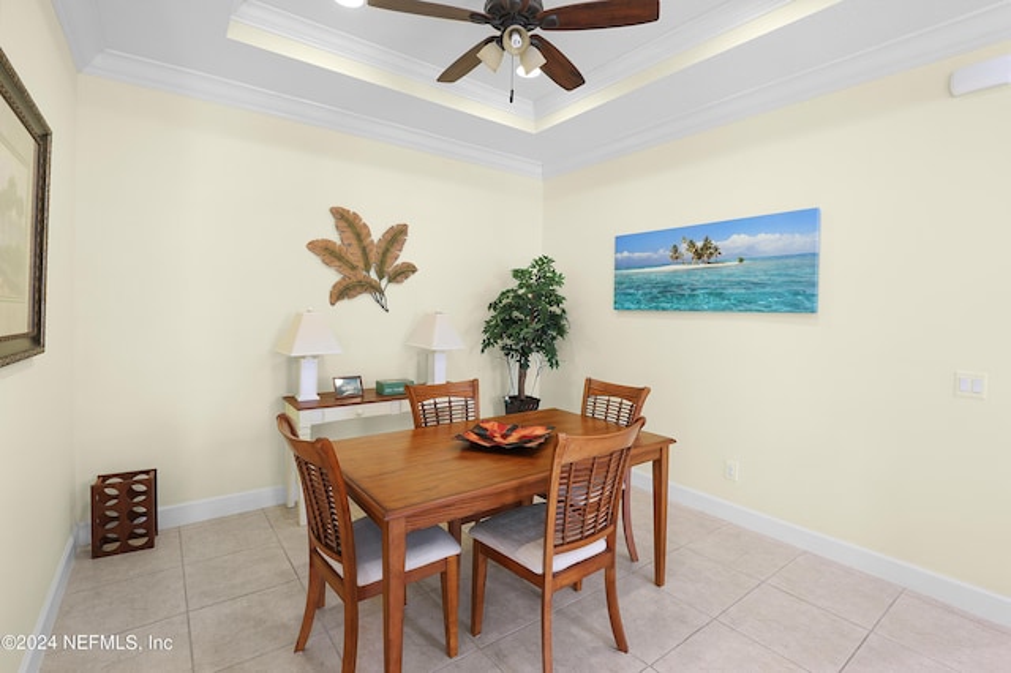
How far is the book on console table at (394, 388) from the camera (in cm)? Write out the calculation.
Endpoints: (375, 385), (413, 383)
Real span ~ 26.4 cm
Span in the image = sqrt((413 - 375)**2 + (385 - 383)**2) = 38 px
Focal length ~ 480 px
Distance = focal length * real span / span in the image = 480 * 26.4 / 38 = 333.5 cm
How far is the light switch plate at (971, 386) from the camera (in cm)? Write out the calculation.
Endpoints: (953, 385), (986, 385)
Real span ~ 15.4 cm
Span in the image = 986 - 953 = 33 px
Distance = focal length * real span / span in the image = 480 * 15.4 / 33 = 224.0 cm
